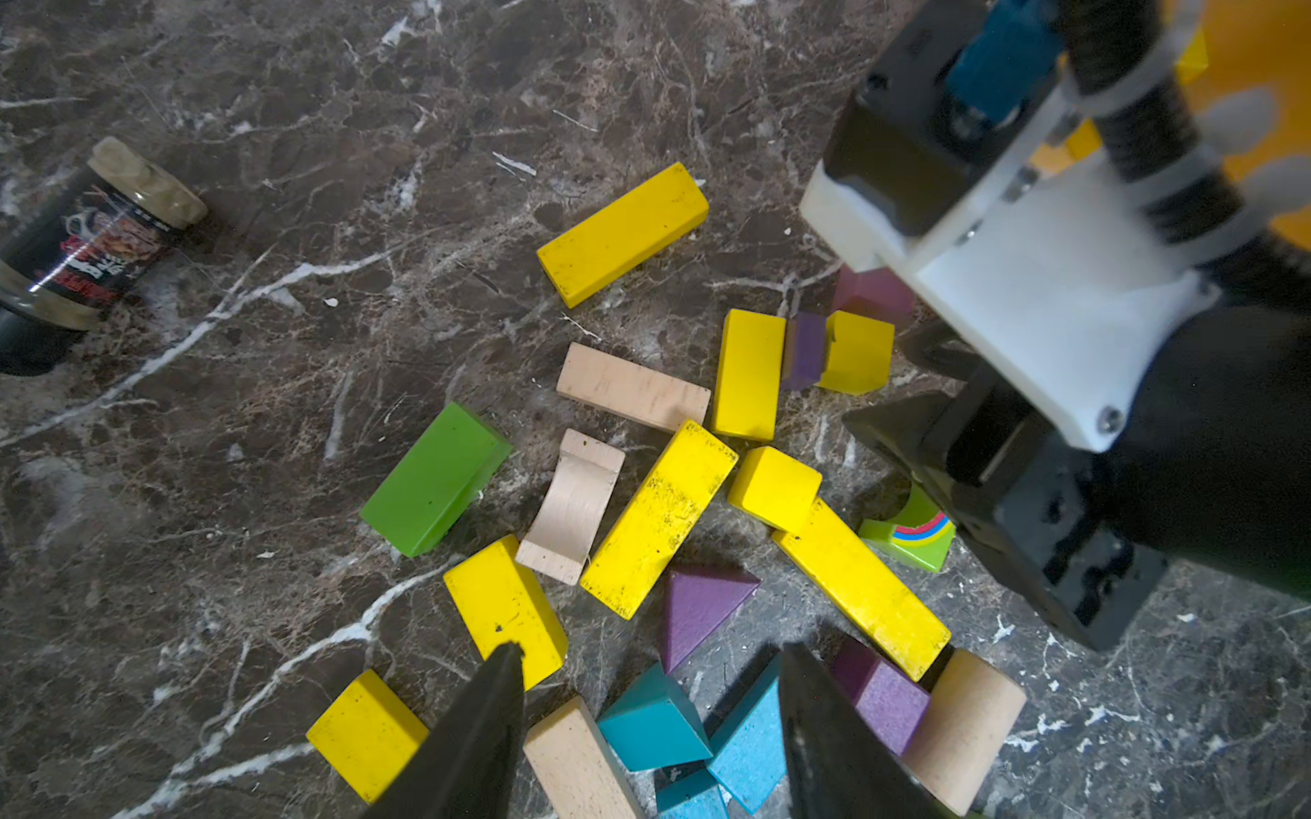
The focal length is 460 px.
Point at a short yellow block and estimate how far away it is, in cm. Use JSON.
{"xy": [506, 609], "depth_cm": 19.9}
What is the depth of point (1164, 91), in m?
0.070
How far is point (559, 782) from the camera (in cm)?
20.4
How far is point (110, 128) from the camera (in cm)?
24.2
